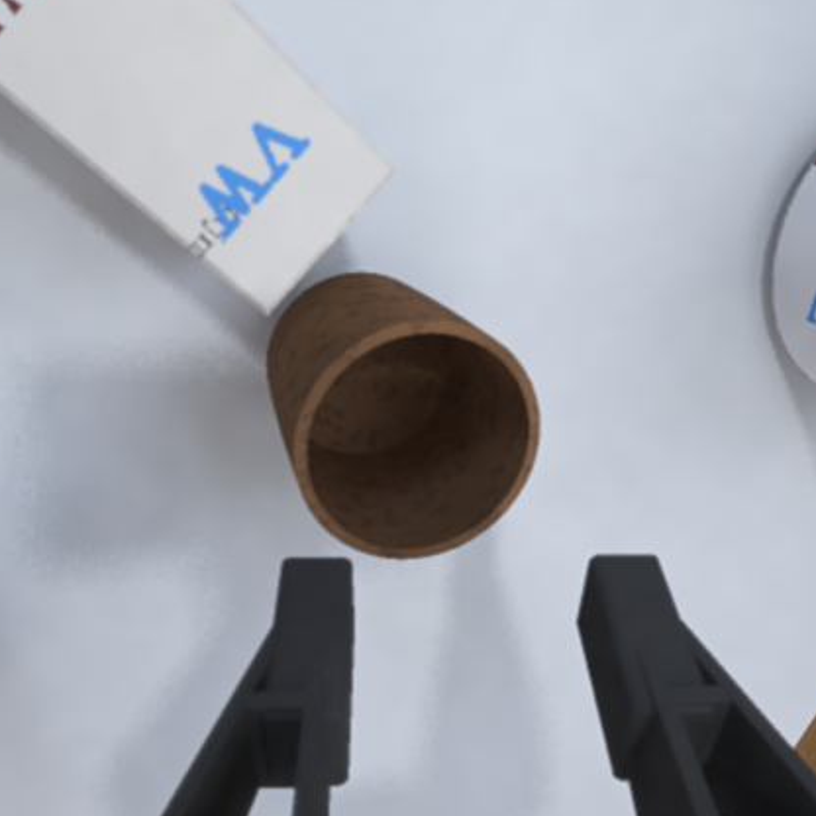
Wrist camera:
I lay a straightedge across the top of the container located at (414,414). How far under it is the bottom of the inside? 0.040 meters
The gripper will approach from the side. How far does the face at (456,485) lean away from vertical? 0 deg
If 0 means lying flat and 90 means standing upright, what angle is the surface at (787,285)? 90 deg
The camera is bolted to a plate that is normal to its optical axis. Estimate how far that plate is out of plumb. 65 deg
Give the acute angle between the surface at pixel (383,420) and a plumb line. 90 deg
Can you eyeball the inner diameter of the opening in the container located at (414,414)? 0.037 meters
